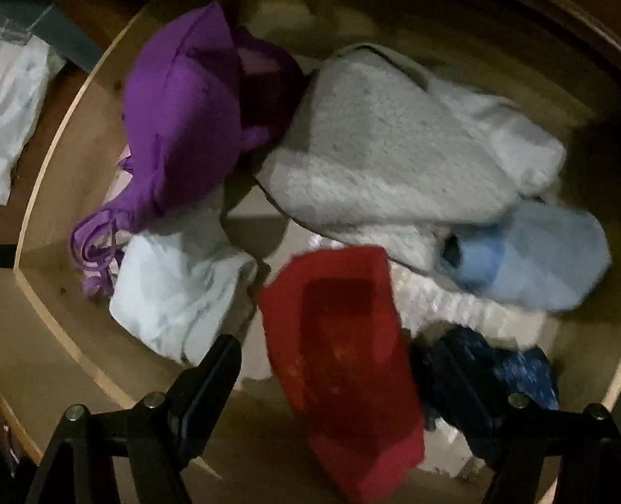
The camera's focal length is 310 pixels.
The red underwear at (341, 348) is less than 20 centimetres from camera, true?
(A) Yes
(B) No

A

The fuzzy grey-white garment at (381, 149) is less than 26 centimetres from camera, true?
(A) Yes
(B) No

A

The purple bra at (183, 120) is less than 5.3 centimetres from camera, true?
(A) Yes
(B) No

B

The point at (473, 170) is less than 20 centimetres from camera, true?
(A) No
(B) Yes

B

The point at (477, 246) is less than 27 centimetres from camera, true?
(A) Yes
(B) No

A

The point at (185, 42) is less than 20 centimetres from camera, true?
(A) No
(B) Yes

B

